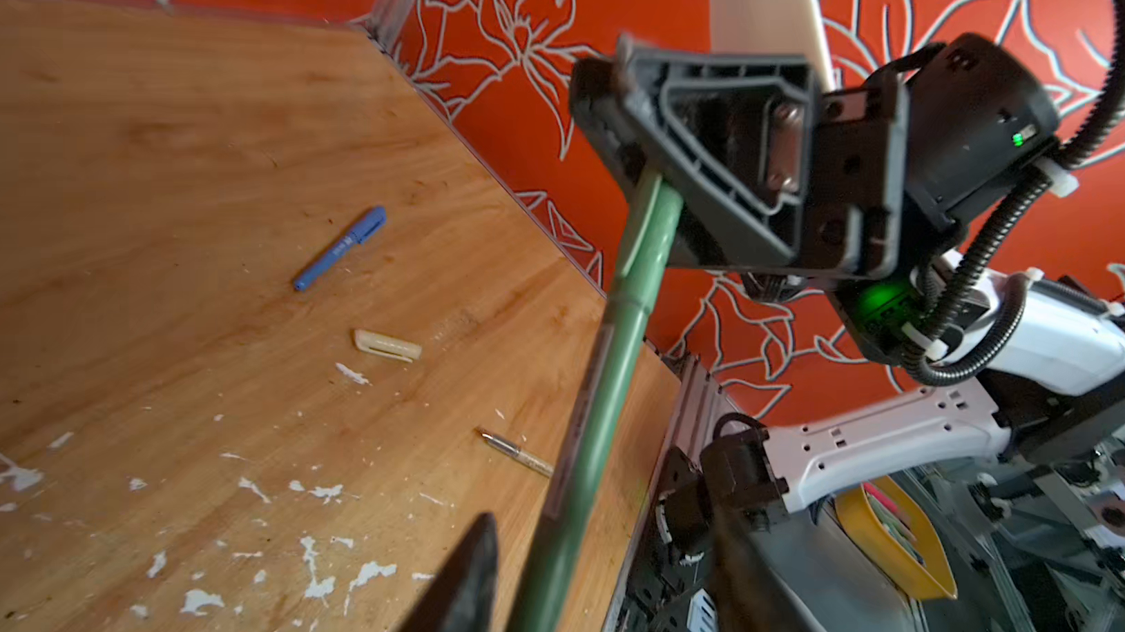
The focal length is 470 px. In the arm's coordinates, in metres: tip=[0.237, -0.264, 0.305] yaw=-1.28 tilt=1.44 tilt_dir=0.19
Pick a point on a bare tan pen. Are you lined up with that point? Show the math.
Bare tan pen: pixel (494, 439)
Going straight down, the gripper lands at: (550, 572)
Error right in the image ≈ 0.091 m, ignoring height (the point only appears left of the landing spot because of the viewpoint)
Error up in the image ≈ 0.217 m
Image right, in the arm's axes = (cos(yaw), sin(yaw)) = (cos(-1.28), sin(-1.28)) = (0.287, -0.958)
Image up, in the arm's axes = (-sin(yaw), cos(yaw)) = (0.958, 0.287)
Move = error right × image right + error up × image up = 0.091 × (0.287, -0.958) + 0.217 × (0.958, 0.287) = (0.234, -0.025) m
Goal = tip + move = (0.237, -0.264) + (0.234, -0.025) = (0.471, -0.289) m
Distance to move = √(0.234² + (-0.025)²) = 0.235 m
Lined up (within 0.02 m)? 0.235 ≥ 0.02, so no
